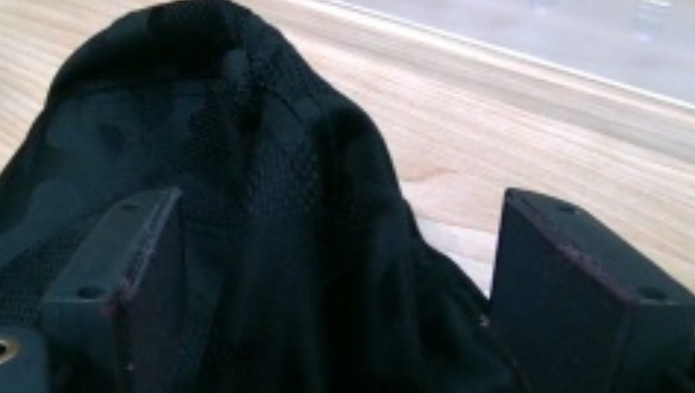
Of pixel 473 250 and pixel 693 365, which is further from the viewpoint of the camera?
pixel 473 250

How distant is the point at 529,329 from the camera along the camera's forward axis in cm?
9.5

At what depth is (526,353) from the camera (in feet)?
0.315

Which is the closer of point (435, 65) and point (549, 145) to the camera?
point (549, 145)

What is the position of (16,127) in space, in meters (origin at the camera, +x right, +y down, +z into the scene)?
(-0.150, -0.031, 0.276)

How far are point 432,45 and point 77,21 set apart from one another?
18.6 centimetres

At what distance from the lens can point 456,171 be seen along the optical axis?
24.6cm

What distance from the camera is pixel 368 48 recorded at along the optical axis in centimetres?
29.7

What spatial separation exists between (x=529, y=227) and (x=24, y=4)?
341 mm

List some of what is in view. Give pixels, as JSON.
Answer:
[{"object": "cap", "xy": [256, 156]}]

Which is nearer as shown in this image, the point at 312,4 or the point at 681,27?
the point at 681,27

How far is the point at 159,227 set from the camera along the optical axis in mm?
90

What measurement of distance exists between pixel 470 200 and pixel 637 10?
0.092 m

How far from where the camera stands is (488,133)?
0.845 feet

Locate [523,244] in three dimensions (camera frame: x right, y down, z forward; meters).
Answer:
(0.026, 0.007, 0.097)

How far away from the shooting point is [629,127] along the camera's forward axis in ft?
0.840

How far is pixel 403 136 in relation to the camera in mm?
259
